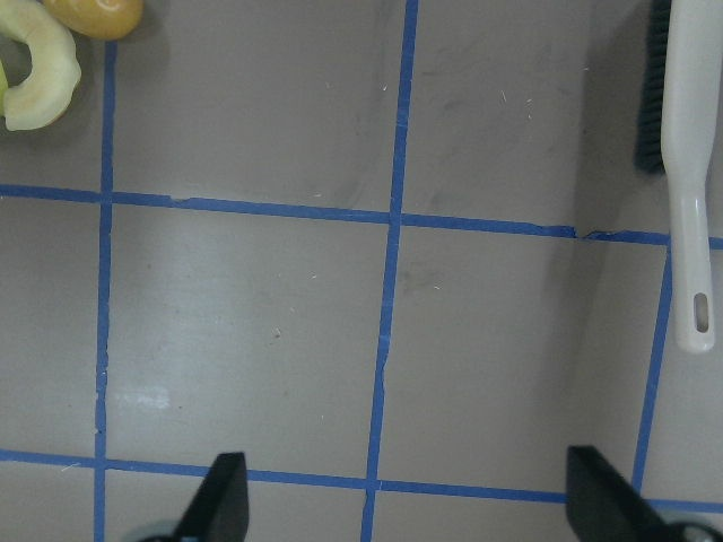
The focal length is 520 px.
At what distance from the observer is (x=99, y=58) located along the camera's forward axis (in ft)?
1.402

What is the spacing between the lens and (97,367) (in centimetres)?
46.1

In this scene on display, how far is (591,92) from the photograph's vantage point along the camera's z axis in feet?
1.402

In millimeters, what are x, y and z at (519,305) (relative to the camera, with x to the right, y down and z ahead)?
(134, 28, 451)

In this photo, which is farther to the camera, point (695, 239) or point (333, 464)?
point (333, 464)

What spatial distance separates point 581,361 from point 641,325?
6.0 centimetres

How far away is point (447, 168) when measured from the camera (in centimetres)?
43.7

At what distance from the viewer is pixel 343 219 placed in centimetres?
44.3

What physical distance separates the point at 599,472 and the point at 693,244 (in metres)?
0.306

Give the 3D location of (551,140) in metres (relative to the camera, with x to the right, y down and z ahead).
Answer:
(0.156, -0.110, 0.433)

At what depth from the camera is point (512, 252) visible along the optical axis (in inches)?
17.53

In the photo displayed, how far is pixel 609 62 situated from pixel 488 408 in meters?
0.306

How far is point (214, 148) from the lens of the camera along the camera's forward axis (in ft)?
1.430

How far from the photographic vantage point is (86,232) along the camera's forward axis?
1.462 ft

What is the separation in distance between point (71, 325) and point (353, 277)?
249 mm

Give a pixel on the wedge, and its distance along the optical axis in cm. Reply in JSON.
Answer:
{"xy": [40, 79], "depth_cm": 40.1}

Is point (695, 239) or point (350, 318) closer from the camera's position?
point (695, 239)
